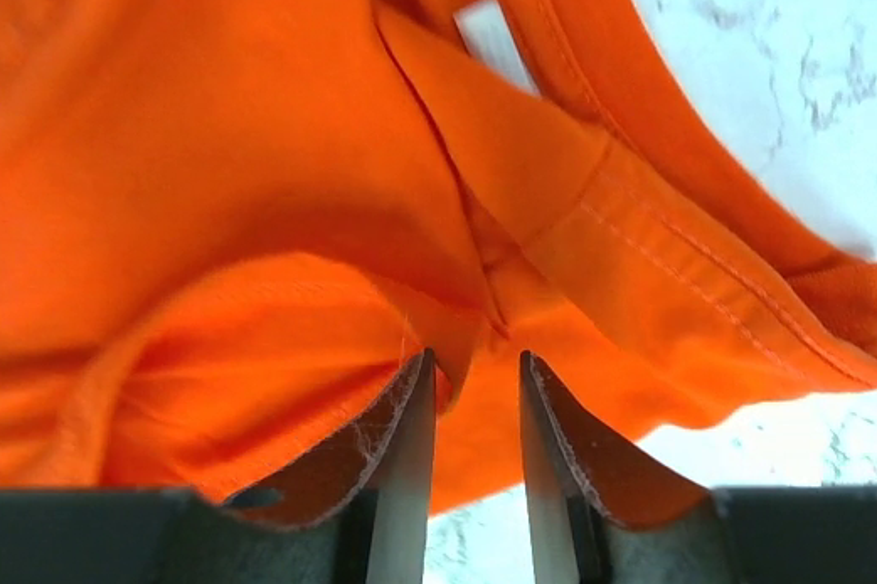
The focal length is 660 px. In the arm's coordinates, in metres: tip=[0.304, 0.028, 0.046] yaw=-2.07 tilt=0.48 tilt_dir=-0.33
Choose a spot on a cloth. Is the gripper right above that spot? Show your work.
Cloth: at (244, 180)
Where the gripper would land: (481, 337)
Error right in the picture ≈ -0.059 m
Error up in the picture ≈ 0.037 m
Picture right, in the arm's axes = (cos(yaw), sin(yaw)) = (cos(-2.07), sin(-2.07)) = (-0.479, -0.878)
Picture up, in the arm's axes = (-sin(yaw), cos(yaw)) = (0.878, -0.479)
Move = error right × picture right + error up × picture up = -0.059 × (-0.479, -0.878) + 0.037 × (0.878, -0.479) = (0.061, 0.034) m
New position = tip + move = (0.304, 0.028) + (0.061, 0.034) = (0.365, 0.062) m
Distance to move = √(0.061² + 0.034²) = 0.070 m
Lined up (within 0.02 m)? 0.070 ≥ 0.02, so no
